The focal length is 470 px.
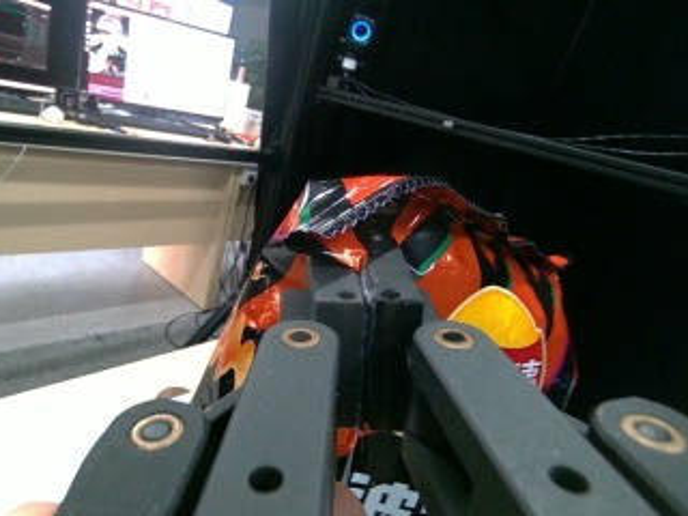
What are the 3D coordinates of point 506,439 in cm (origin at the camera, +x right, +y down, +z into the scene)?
(1.9, 2.2, 5.7)

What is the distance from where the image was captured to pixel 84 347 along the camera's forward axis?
1.58m

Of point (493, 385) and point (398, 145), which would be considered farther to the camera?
point (398, 145)

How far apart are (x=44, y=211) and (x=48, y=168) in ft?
0.46

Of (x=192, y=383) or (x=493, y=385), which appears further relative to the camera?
(x=192, y=383)

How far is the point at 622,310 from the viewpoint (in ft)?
3.71

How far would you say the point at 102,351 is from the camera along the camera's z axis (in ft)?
5.21

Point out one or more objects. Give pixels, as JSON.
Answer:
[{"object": "bag", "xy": [446, 280]}]

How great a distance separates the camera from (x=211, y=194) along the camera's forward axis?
1.85m

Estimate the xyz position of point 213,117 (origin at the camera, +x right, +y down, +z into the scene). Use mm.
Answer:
(-591, -638, 2066)

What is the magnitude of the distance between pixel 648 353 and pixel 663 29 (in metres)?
0.70

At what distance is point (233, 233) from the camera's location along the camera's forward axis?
1.97m

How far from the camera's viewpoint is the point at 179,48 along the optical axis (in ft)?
6.07

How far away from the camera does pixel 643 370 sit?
112.2cm

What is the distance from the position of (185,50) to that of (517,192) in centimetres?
143.9

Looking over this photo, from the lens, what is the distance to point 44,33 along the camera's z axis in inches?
58.89

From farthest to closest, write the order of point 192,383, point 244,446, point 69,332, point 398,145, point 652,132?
point 69,332, point 398,145, point 652,132, point 192,383, point 244,446

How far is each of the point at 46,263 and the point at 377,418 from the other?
237.2 cm
